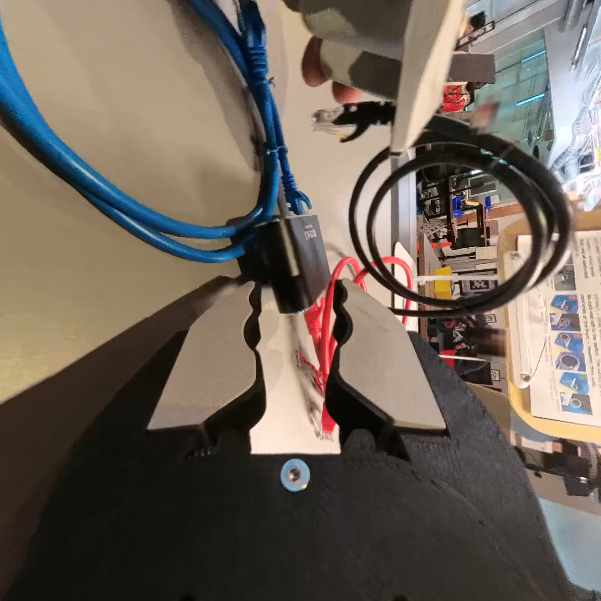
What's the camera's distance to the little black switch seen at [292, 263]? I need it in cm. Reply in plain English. Measured from the camera, the little black switch seen at [292, 263] is 13.4 cm away.
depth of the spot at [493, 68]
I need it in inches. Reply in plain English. The depth of the spot at [493, 68] is 82.4 in.
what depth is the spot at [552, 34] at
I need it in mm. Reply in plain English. Seen from the camera, the spot at [552, 34] lies at a depth of 4651 mm.
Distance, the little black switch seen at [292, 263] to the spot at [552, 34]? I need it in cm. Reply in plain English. Measured point to point, the little black switch seen at [292, 263] and the spot at [552, 34] are 812.0 cm apart.
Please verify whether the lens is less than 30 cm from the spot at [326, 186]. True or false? true
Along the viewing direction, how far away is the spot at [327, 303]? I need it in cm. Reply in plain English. Seen from the camera, the spot at [327, 303] lies at a depth of 18.7 cm.
